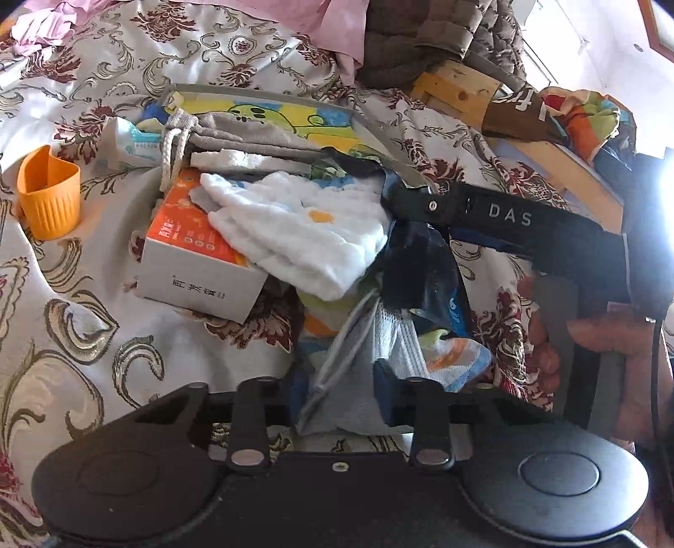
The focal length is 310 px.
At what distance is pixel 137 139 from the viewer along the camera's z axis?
0.207 metres

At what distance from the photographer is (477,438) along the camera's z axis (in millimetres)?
64

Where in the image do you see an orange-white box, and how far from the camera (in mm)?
(198, 270), 162 mm

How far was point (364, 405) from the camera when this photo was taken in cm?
14.9

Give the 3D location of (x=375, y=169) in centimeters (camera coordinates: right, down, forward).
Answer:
(2.5, -8.7, 21.5)

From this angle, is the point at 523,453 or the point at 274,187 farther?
the point at 274,187

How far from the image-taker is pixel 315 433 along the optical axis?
149mm

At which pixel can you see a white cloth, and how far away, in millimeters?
[303, 236], 167 millimeters

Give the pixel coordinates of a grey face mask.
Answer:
[350,380]

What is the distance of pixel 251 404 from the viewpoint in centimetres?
8.1

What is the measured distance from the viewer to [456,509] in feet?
0.144

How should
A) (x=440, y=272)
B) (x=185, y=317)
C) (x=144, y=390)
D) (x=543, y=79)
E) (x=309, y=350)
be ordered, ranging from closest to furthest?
1. (x=144, y=390)
2. (x=185, y=317)
3. (x=309, y=350)
4. (x=440, y=272)
5. (x=543, y=79)

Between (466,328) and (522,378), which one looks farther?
(466,328)

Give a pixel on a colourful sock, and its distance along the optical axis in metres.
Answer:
[451, 354], 0.204 metres

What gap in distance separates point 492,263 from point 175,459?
1.089 feet

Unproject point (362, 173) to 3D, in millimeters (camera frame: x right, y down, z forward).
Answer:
(15, -86, 219)

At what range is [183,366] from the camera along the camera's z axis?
5.78 inches

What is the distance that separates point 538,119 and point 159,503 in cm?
70.0

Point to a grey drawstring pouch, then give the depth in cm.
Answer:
(240, 131), 21.8 cm

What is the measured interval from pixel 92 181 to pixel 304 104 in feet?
1.418

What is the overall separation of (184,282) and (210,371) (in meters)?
0.053

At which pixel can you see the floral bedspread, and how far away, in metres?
(84, 321), 0.118 metres

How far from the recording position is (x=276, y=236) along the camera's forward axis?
0.167m
